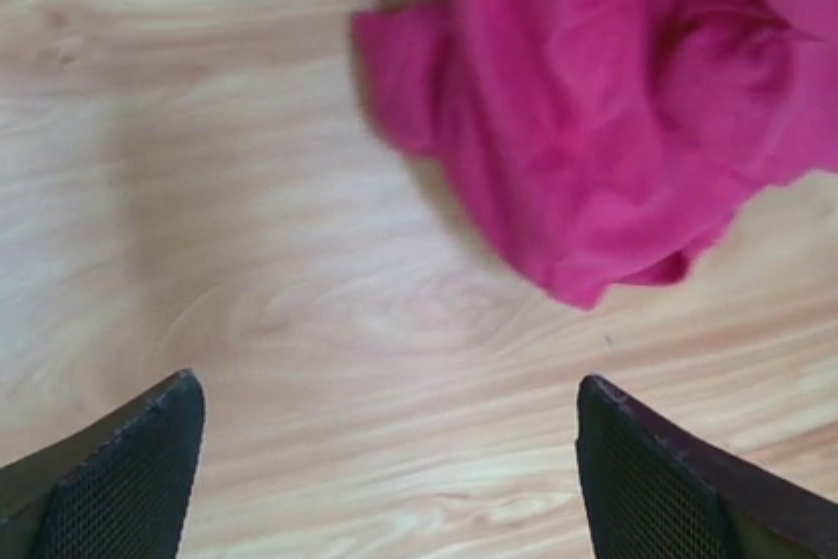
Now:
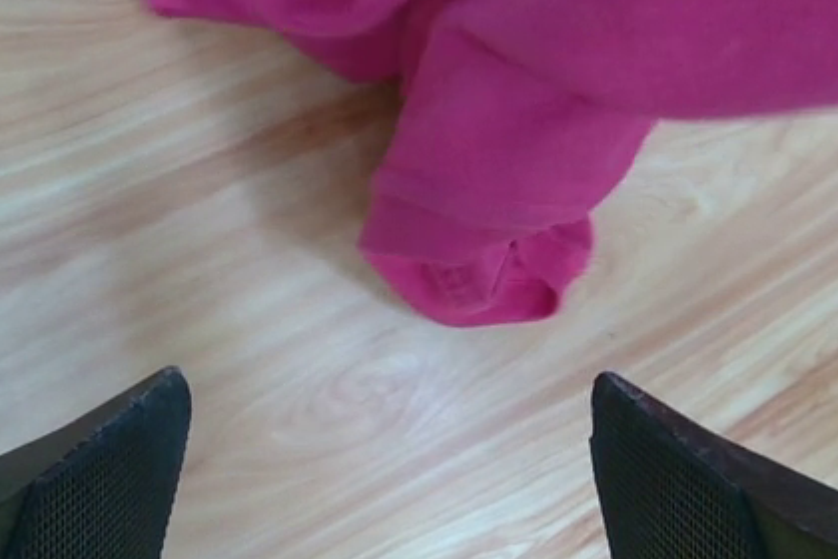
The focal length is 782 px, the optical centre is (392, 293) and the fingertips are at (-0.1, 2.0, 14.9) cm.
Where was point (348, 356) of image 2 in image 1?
[460, 259]
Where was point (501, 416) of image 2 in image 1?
[586, 364]
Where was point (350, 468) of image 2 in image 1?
[428, 373]
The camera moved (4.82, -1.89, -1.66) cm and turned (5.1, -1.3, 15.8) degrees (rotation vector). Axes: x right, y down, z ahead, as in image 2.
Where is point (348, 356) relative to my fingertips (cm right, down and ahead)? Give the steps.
Same point in image 1: (460, 259)
Lens distortion: small
With the camera's turn undone = (460, 259) rotated by (-5.1, 1.3, -15.8) degrees = (475, 308)
Shift in x = 475 - 348 = 127 px
Pixels from centre = 475 - 392 = 83 px
Depth = (focal length * move right - pixels from centre * move ahead) / shift = (782 * 4.82 - 83 * (-1.66)) / 127 = (3769.24 - (-137.78)) / 127 = 3907.02 / 127 = 30.8 cm
Right of the camera = (x - centre x) * depth / focal length = (348 - 392) * 30.8 / 782 = -1.7 cm
Down from the camera = (y - centre y) * depth / focal length = (356 - 293) * 30.8 / 782 = 2.5 cm
Offset = (right, down, depth) - fingertips = (-1.7, 2.5, 30.8) - (-0.1, 2.0, 14.9) = (-1.6, 0.5, 15.9) cm
Is that point where the fingertips would close? no
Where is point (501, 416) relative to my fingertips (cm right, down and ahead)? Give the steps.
Same point in image 1: (586, 364)
Lens distortion: small
With the camera's turn undone = (586, 364) rotated by (-5.1, 1.3, -15.8) degrees = (628, 376)
Shift in x = 628 - 501 = 127 px
Pixels from centre = 628 - 392 = 236 px
Depth = (focal length * move right - pixels from centre * move ahead) / shift = (782 * 4.82 - 236 * (-1.66)) / 127 = (3769.24 - (-391.76)) / 127 = 4161 / 127 = 32.8 cm
Right of the camera = (x - centre x) * depth / focal length = (501 - 392) * 32.8 / 782 = 4.6 cm
Down from the camera = (y - centre y) * depth / focal length = (416 - 293) * 32.8 / 782 = 5.2 cm
Offset = (right, down, depth) - fingertips = (4.6, 5.2, 32.8) - (-0.1, 2.0, 14.9) = (4.7, 3.2, 17.9) cm
Is that point where the fingertips would close? no
